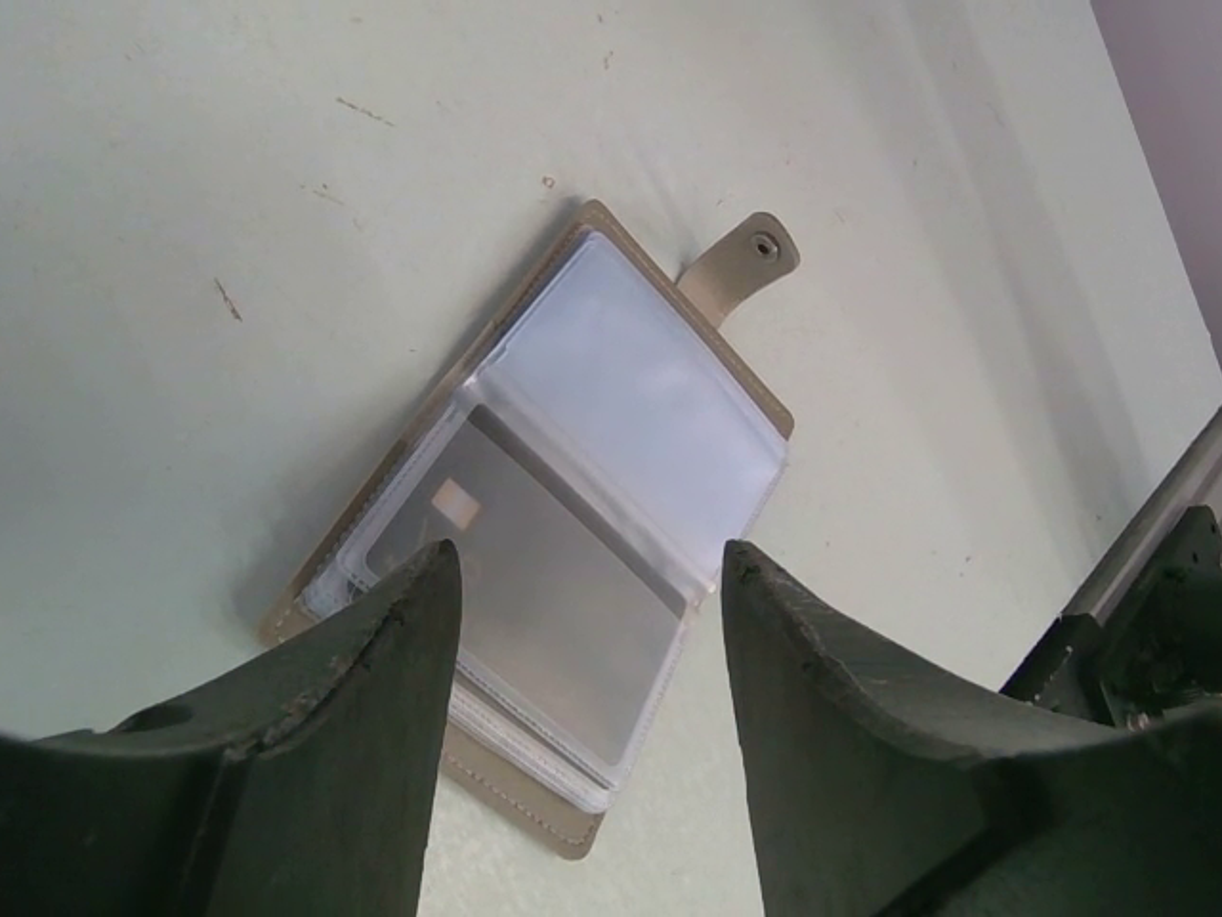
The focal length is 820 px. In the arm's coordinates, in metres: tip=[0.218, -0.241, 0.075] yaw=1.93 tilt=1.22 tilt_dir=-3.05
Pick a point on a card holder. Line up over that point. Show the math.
Card holder: at (585, 459)
Going straight down, the gripper lands at: (427, 590)
Gap right in the picture ≈ 0.040 m
Gap up in the picture ≈ 0.037 m
Picture right, in the arm's axes = (cos(yaw), sin(yaw)) = (cos(1.93), sin(1.93)) = (-0.352, 0.936)
Picture up, in the arm's axes = (-sin(yaw), cos(yaw)) = (-0.936, -0.352)
Move = gap right * picture right + gap up * picture up = 0.040 * (-0.352, 0.936) + 0.037 * (-0.936, -0.352) = (-0.049, 0.024) m
Goal = tip + move = (0.218, -0.241) + (-0.049, 0.024) = (0.169, -0.217) m
Distance to move = sqrt((-0.049)^2 + 0.024^2) = 0.055 m
Lined up already (within 0.02 m)? 0.055 >= 0.02, so no
